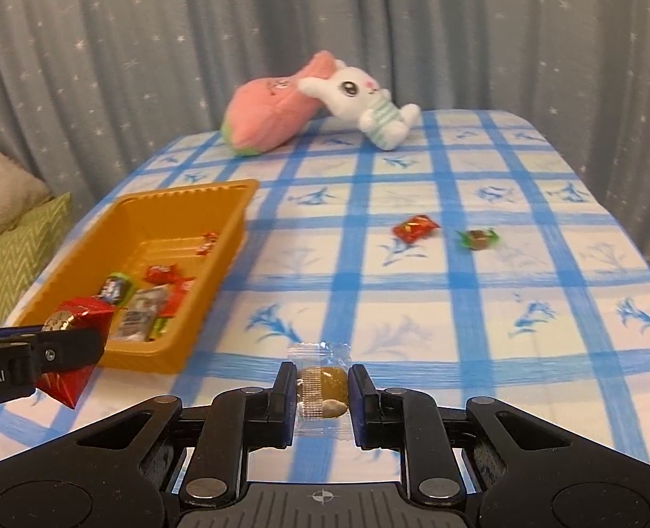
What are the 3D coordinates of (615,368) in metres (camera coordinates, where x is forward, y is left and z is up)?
(0.256, -0.240, -0.084)

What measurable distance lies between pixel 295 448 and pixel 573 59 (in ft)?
3.06

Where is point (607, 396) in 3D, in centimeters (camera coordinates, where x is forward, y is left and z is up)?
(23.9, -22.0, -10.1)

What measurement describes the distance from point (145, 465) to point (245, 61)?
949 millimetres

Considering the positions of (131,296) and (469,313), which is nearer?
(469,313)

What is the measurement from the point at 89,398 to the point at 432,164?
543 mm

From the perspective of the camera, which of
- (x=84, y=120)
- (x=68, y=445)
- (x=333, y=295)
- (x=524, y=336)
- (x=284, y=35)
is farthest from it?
(x=84, y=120)

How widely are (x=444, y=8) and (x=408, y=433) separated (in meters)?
0.84

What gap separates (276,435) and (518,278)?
34.3 cm

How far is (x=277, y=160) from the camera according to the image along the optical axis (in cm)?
67.5

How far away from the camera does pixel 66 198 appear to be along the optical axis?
0.97 meters

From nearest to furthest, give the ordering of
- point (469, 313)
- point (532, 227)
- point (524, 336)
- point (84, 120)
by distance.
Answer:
point (524, 336) < point (469, 313) < point (532, 227) < point (84, 120)

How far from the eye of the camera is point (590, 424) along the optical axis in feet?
0.74

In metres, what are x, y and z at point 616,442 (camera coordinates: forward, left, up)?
(0.207, -0.211, -0.126)

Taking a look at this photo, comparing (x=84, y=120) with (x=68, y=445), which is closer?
(x=68, y=445)

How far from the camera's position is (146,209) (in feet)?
1.64

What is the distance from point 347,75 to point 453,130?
231 mm

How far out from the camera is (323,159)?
64.7cm

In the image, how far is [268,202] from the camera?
1.798 ft

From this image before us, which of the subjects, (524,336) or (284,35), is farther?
(284,35)

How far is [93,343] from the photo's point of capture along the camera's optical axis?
18.1 centimetres

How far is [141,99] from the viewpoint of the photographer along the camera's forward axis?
35.64 inches

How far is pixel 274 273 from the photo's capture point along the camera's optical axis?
0.42 metres
